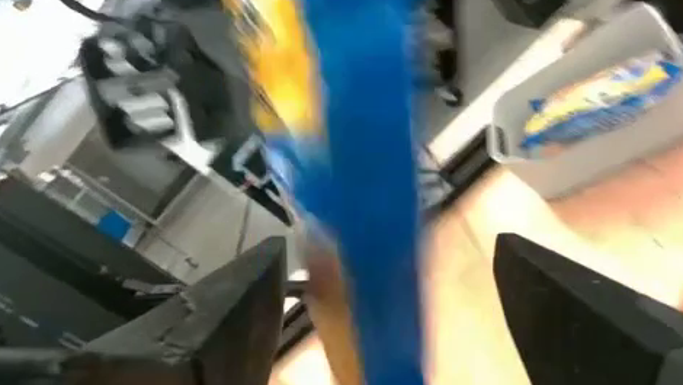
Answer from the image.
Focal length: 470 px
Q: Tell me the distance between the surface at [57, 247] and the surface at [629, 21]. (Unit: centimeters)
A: 74.6 cm
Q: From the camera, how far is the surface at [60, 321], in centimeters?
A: Estimated at 255.4 cm.
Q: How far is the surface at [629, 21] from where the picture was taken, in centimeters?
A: Its depth is about 47.4 cm.
